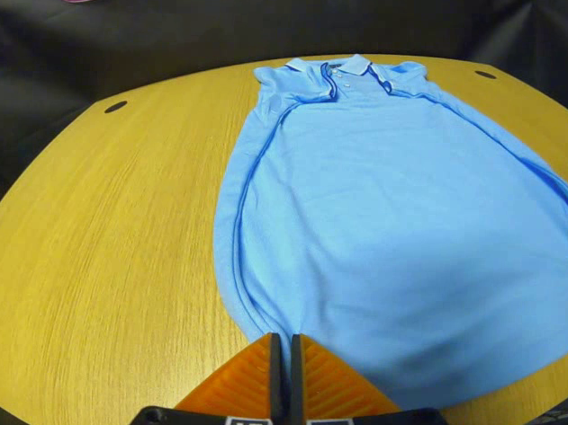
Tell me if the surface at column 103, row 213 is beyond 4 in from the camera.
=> Yes
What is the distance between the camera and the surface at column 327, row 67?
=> About 16.9 in.
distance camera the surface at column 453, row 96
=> Roughly 13.0 in from the viewpoint.
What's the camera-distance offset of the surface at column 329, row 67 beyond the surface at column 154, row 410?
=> Approximately 14.9 in.
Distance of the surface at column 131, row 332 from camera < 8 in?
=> Yes
